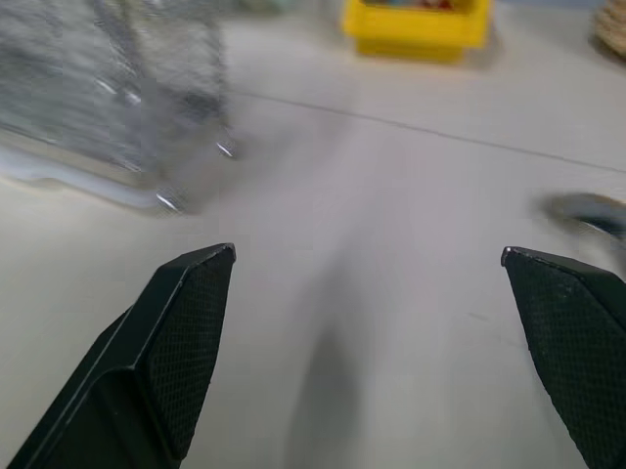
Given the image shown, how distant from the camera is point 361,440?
12.2cm

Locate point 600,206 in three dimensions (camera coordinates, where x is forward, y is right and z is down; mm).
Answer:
(203, 157, -15)

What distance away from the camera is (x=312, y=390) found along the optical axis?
0.134 metres

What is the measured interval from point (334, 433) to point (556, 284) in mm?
82

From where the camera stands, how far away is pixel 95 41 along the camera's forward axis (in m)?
0.154

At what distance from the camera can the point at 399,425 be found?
125 millimetres

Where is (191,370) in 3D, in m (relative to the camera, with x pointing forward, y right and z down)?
(0.071, -0.022, 0.025)

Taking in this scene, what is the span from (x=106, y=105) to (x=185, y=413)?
16.2 cm

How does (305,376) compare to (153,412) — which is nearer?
(153,412)

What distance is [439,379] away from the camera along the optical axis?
13.5 centimetres

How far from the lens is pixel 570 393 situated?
0.072 m

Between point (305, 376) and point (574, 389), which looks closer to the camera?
point (574, 389)

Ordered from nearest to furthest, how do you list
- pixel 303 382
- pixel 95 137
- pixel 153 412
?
pixel 153 412 → pixel 303 382 → pixel 95 137

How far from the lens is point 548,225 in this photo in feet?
0.653

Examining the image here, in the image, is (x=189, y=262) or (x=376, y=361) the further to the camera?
(x=376, y=361)

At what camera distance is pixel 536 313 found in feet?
0.280

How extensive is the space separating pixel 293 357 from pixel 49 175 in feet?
0.584

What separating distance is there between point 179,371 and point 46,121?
0.633 feet

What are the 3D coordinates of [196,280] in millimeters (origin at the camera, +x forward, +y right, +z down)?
(76, -22, 9)

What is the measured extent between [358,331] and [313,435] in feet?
0.143

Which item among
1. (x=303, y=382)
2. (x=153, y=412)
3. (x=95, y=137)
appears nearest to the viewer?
(x=153, y=412)

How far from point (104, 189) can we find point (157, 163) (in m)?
0.038

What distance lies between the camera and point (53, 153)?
8.23 inches
